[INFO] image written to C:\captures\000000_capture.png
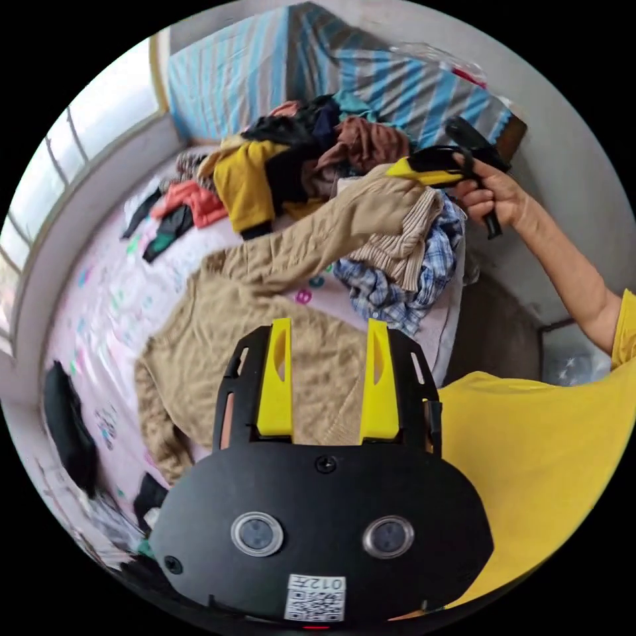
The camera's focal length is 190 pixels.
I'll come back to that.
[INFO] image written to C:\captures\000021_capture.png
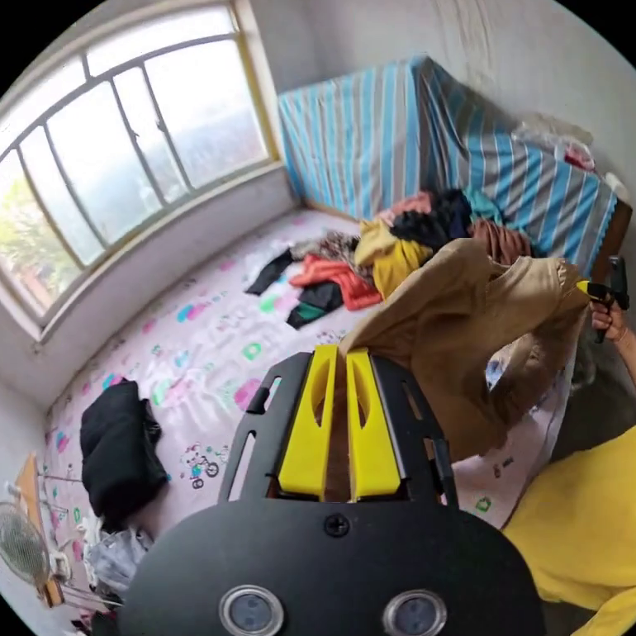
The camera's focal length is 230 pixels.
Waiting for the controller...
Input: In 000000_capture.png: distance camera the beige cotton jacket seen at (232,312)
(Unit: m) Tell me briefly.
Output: It's about 0.477 m away.
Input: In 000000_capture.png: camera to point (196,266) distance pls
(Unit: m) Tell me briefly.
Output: Its depth is about 0.526 m.
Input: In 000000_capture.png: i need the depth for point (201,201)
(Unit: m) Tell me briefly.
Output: I'd estimate 0.544 m.
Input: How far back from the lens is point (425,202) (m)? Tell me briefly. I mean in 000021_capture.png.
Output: That's 1.061 m.
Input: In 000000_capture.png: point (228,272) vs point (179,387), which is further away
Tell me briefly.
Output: Point (228,272) is the farther one.
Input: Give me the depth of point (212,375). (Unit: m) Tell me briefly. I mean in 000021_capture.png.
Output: Looks like 0.977 m.
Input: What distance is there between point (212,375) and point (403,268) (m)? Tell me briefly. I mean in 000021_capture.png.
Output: Close to 0.928 m.
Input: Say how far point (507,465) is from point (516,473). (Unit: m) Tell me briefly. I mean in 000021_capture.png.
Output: Best guess: 0.041 m.
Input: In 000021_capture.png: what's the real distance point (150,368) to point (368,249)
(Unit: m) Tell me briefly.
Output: Around 1.341 m, point to point.
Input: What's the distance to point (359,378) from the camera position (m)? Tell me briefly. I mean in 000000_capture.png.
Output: That's 0.412 m.
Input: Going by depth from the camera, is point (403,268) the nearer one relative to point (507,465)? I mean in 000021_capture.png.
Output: No.
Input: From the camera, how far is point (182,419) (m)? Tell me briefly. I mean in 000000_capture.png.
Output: 0.380 m or so.
